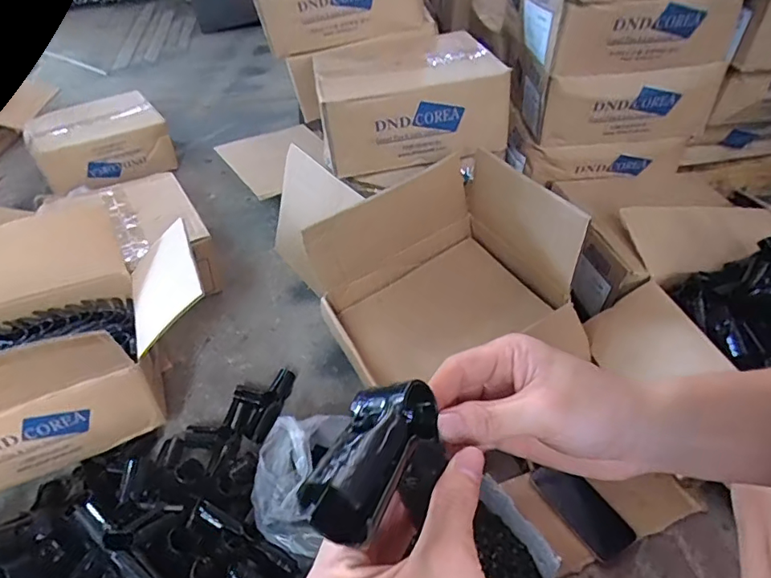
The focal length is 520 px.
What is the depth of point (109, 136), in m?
1.444
